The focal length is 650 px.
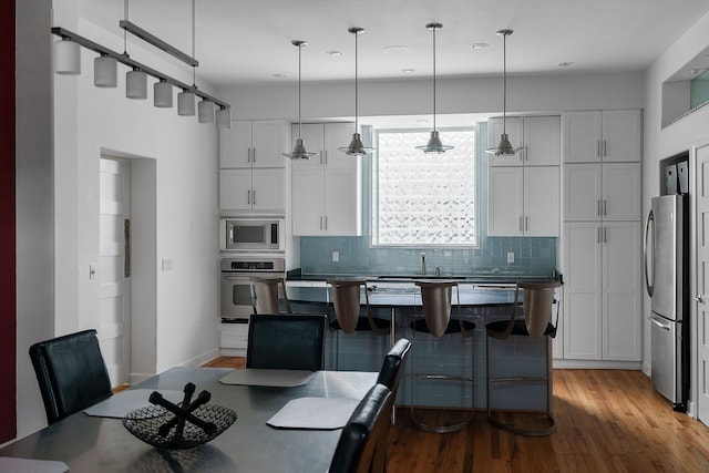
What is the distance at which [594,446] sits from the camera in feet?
13.4

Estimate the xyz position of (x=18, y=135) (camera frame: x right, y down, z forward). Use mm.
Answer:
(-2023, -607, 3912)

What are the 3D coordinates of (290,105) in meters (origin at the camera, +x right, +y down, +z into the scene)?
(-0.67, -1.38, 6.86)

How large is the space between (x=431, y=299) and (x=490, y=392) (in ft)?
3.43

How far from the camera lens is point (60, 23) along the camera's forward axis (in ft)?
13.2

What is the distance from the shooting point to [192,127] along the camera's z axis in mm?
6352

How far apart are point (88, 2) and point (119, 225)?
1927mm

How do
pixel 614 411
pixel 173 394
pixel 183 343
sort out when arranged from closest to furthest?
pixel 173 394 < pixel 614 411 < pixel 183 343

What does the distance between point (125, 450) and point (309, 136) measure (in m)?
5.30

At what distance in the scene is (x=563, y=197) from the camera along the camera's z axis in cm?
641

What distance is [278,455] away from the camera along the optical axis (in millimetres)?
1910

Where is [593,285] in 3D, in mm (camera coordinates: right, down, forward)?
(2333, 476, 6355)

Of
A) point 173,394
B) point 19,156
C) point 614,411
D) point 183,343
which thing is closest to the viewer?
point 173,394

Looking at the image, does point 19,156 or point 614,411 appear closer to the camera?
point 19,156

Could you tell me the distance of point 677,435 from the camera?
4.29m

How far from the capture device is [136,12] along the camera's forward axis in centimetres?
455

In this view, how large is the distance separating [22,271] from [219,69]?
296 centimetres

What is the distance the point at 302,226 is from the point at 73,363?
14.4 feet

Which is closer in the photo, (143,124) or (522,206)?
(143,124)

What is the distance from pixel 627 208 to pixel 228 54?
13.2 feet

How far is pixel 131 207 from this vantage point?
18.7 ft

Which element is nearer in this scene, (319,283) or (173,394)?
(173,394)

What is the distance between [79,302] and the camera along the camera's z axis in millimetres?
4559
